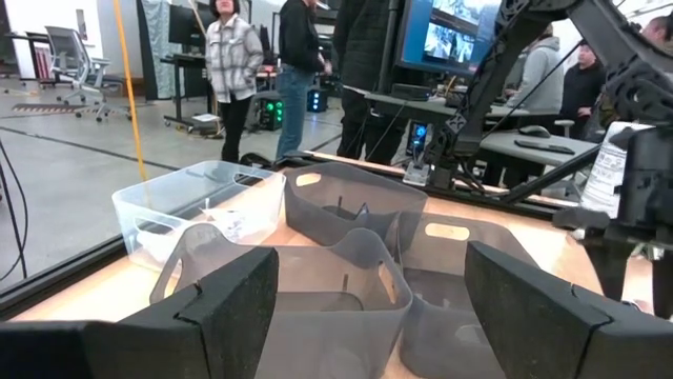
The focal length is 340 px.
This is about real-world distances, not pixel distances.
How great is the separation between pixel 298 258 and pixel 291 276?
0.079 ft

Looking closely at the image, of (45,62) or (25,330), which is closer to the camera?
(25,330)

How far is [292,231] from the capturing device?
0.532 metres

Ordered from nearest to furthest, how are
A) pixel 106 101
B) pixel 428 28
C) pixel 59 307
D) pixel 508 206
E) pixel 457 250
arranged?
pixel 59 307, pixel 457 250, pixel 508 206, pixel 428 28, pixel 106 101

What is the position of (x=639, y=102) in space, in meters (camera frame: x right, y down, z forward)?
(0.337, -0.101, 0.378)

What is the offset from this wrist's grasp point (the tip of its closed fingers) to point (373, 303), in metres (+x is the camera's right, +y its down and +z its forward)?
(0.027, 0.101, 0.259)

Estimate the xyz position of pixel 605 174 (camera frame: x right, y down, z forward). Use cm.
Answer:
(45.4, -3.2, 57.6)

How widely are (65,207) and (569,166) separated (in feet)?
9.206

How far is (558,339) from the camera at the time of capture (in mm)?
66

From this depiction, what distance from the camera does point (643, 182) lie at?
0.375 meters

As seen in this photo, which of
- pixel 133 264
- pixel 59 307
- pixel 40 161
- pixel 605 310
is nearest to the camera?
pixel 605 310

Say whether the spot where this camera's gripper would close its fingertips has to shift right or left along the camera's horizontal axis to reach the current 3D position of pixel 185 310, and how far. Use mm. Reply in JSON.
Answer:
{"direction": "left", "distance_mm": 39}

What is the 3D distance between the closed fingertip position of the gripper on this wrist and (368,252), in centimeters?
26.3

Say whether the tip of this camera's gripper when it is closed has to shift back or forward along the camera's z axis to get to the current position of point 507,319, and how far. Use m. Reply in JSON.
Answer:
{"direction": "back", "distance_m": 0.027}

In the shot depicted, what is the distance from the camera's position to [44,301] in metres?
0.333

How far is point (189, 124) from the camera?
421.9cm

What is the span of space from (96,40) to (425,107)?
5.145 m

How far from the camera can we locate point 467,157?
73.0 cm

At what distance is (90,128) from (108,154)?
3.565 ft

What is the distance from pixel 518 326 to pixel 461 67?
1491 mm

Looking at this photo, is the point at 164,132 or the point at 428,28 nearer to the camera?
the point at 428,28

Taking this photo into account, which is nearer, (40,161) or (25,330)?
(25,330)

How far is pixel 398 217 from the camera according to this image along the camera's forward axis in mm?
437

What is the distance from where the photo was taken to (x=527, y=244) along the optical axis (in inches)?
22.99

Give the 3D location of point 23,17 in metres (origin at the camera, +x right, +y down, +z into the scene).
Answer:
(-3.821, -2.122, 4.095)

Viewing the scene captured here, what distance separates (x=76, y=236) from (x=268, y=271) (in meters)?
2.435

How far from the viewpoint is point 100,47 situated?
4.530 meters
